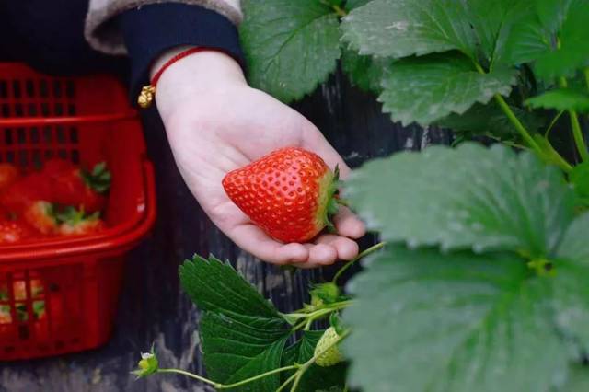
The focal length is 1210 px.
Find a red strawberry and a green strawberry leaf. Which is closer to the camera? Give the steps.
Red strawberry: at (285, 193), depth ≈ 53.4 cm
Green strawberry leaf: at (464, 200), depth ≈ 39.5 cm
Depths: 39.5 < 53.4
Answer: green strawberry leaf
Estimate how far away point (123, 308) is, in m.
0.799
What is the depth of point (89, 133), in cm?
82.1
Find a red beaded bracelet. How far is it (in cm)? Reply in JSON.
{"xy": [151, 86], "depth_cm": 65.9}
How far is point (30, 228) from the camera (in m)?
0.771
